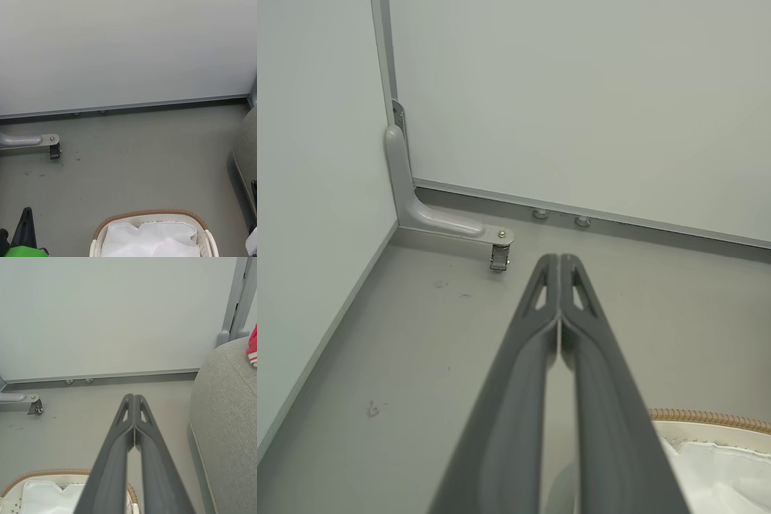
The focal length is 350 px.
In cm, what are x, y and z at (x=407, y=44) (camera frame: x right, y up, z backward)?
(-17.0, 34.1, -55.2)

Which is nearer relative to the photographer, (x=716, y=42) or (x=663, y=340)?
(x=716, y=42)

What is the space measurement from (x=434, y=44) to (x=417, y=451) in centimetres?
59.7

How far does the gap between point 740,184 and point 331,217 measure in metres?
0.71

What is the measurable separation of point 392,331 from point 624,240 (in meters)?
0.53

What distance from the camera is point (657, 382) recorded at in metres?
0.56

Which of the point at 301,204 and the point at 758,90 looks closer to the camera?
the point at 301,204

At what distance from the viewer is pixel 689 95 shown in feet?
1.78

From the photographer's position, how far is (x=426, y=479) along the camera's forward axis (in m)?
0.44

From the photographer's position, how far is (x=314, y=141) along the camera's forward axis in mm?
373

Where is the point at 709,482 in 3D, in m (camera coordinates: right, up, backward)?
(0.240, -0.280, -0.404)

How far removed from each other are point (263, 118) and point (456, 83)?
0.35 metres

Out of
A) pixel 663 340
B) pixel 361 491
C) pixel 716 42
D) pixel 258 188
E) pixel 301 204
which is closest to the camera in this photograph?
pixel 258 188

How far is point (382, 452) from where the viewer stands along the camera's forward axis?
1.508ft

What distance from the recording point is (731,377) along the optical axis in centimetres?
57.3

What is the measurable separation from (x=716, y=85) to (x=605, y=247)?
1.245 feet

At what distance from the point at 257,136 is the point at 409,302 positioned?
372mm

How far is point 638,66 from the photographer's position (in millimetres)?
526

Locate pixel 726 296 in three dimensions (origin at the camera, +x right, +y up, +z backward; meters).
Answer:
(0.458, -0.086, -0.705)

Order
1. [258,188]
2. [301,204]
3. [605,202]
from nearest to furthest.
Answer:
[258,188]
[301,204]
[605,202]

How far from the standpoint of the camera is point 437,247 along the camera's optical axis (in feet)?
2.35

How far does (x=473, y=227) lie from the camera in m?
0.65
